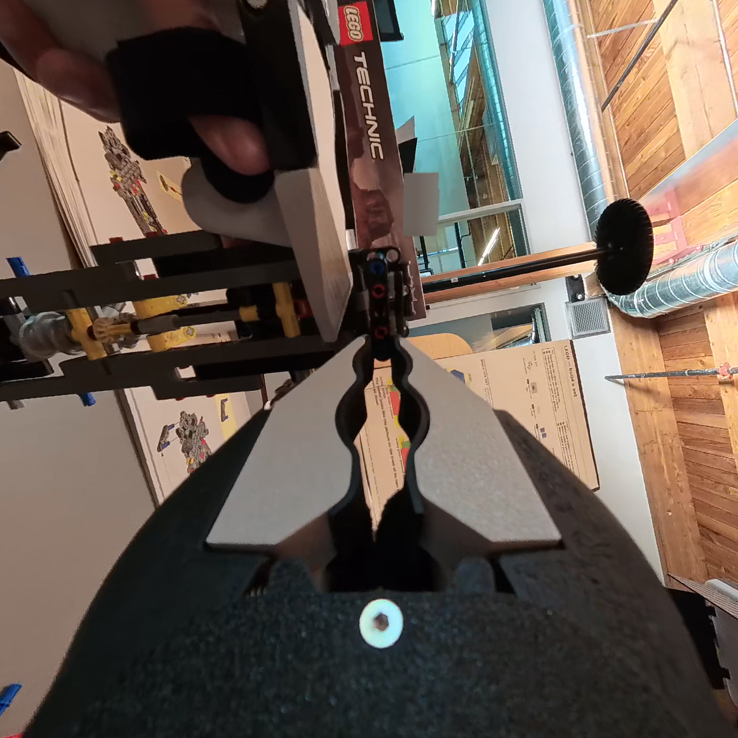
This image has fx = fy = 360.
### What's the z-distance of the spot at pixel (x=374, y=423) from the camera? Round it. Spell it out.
Fifty-two centimetres.

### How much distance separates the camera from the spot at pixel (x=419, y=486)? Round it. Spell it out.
Seven centimetres.

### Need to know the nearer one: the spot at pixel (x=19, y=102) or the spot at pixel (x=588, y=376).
The spot at pixel (x=19, y=102).

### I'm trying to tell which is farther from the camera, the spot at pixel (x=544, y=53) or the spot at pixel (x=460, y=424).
The spot at pixel (x=544, y=53).

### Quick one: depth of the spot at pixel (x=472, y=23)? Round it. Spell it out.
Four hundred twenty-three centimetres.

